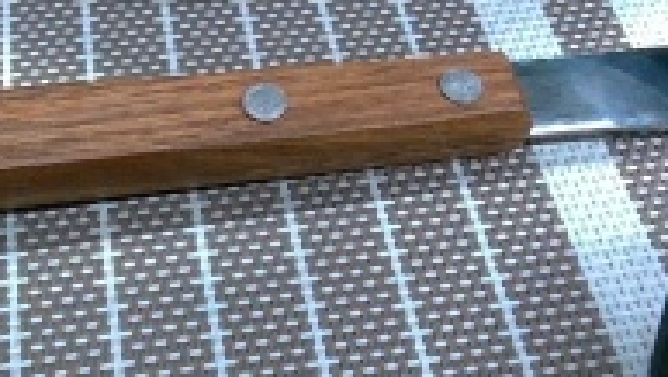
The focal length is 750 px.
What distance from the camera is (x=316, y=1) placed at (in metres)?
0.13

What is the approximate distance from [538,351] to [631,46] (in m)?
0.06

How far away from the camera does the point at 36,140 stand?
0.09m

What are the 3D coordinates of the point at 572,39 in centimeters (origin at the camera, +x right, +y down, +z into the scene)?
(3.8, -2.4, 12.9)

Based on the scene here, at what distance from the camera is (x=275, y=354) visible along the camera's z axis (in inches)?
3.78

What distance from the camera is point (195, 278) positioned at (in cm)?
9.9

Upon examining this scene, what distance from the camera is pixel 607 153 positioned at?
0.389 feet

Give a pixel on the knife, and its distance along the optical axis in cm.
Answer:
[157, 133], 9.6 cm

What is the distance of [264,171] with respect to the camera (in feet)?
0.33

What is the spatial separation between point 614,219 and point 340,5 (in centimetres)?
5.3

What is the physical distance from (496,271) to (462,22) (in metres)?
0.04

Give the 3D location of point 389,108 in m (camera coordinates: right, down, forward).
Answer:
(0.007, -0.011, 0.104)

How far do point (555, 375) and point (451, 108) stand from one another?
0.122 feet

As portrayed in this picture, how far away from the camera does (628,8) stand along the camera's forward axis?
0.13 metres

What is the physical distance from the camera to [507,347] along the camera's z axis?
101 millimetres
